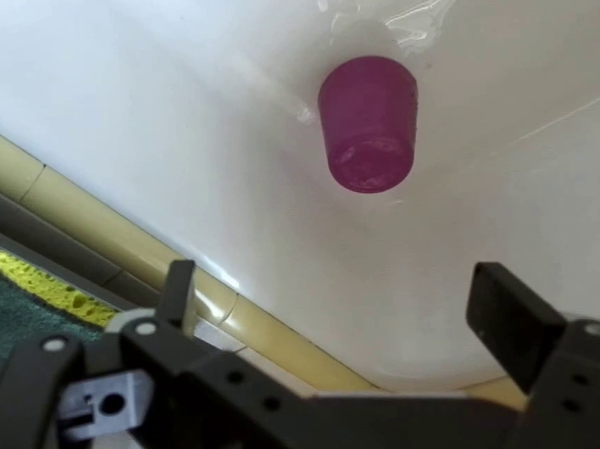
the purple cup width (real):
6.5 centimetres
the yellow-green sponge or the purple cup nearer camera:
the yellow-green sponge
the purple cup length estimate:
10.4 centimetres
